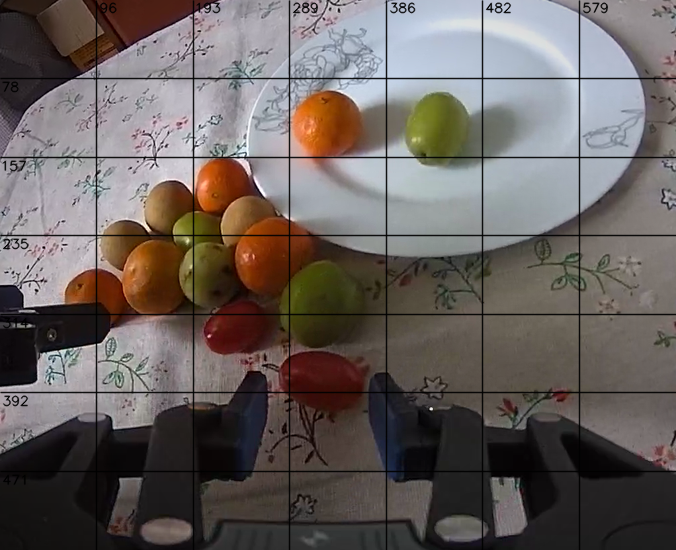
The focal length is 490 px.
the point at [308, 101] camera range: 233 mm
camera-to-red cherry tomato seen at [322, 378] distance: 171 mm
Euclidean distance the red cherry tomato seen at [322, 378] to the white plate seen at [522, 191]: 110 mm
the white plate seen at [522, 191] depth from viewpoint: 194 mm
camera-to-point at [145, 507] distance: 61 mm
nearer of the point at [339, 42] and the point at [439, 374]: the point at [439, 374]
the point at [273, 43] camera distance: 335 mm
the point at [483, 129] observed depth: 227 mm
